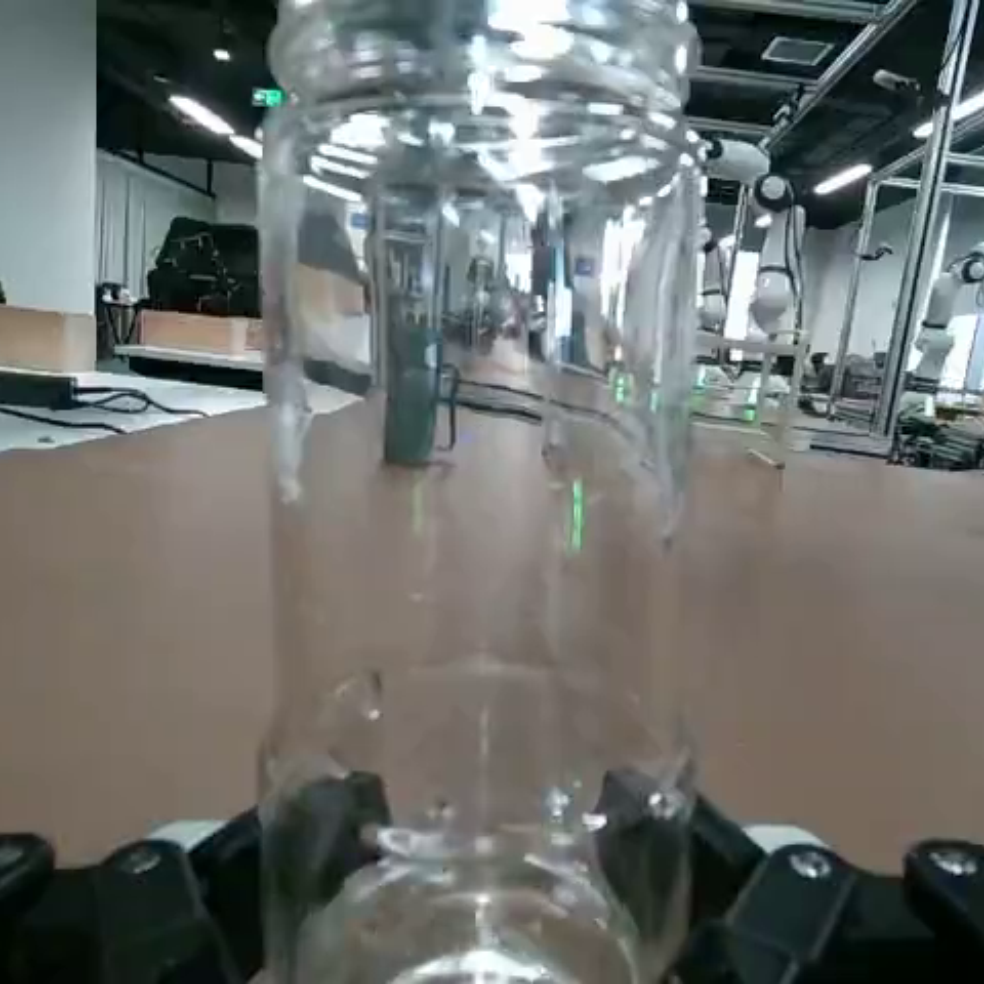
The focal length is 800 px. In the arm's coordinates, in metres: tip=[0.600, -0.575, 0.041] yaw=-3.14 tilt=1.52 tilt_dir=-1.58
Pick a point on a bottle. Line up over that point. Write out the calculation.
Bottle: pixel (480, 173)
Spot straight below the gripper: (481, 958)
Gap right in the picture ≈ -0.008 m
Gap up in the picture ≈ -0.063 m, after correcting for the viewing angle (in raw pixels, the point is above the landing spot)
Picture right, in the arm's axes = (cos(yaw), sin(yaw)) = (cos(-3.14), sin(-3.14)) = (-1.000, -0.002)
Picture up, in the arm's axes = (-sin(yaw), cos(yaw)) = (0.002, -1.000)
Move = gap right * picture right + gap up * picture up = -0.008 * (-1.000, -0.002) + (-0.063) * (0.002, -1.000) = (0.008, 0.063) m
Goal = tip + move = (0.600, -0.575) + (0.008, 0.063) = (0.608, -0.512) m
Distance to move = sqrt(0.008^2 + 0.063^2) = 0.064 m
Lined up to begin with (within 0.02 m)? 0.064 >= 0.02, so no
